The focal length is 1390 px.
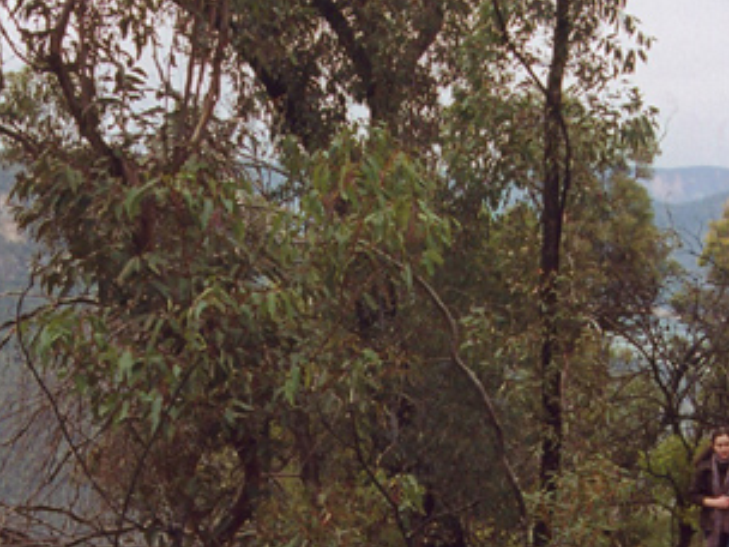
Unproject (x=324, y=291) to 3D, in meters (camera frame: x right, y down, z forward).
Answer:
(-0.15, 0.07, 5.16)

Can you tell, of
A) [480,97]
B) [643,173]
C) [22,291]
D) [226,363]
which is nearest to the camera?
[226,363]

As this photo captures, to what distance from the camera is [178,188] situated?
16.2ft

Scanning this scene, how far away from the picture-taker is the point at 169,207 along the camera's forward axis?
17.3 feet

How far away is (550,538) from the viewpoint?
451cm

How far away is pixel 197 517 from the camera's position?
5.69 metres

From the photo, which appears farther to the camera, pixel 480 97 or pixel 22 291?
pixel 480 97

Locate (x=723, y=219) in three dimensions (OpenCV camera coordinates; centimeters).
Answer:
(907, -133, 3603)

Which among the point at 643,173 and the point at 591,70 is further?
the point at 643,173

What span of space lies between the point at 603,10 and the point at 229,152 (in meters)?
6.84

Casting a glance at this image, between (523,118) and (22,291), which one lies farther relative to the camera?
(523,118)

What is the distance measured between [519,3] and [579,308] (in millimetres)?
2990

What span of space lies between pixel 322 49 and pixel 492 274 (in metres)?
2.77

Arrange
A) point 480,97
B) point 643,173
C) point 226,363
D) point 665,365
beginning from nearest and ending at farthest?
point 226,363 → point 480,97 → point 665,365 → point 643,173

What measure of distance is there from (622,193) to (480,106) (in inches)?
560

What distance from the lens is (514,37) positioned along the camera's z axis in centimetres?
1296

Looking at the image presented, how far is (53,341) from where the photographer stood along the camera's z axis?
4.83 meters

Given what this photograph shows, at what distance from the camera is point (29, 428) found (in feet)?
21.0

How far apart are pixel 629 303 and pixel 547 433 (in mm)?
9828

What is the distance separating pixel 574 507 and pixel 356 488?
4.14 ft

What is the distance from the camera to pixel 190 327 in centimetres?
485

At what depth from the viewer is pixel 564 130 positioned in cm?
1196

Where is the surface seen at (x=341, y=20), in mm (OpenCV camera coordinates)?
(-224, -2380, 13506)
